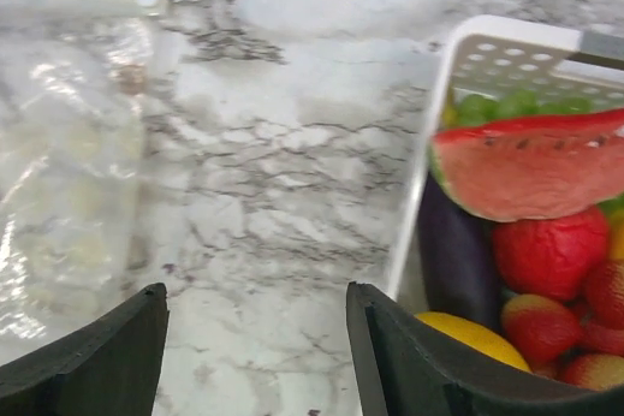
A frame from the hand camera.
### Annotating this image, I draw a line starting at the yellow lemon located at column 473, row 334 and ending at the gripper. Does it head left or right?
left

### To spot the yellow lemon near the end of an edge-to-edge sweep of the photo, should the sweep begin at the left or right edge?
left

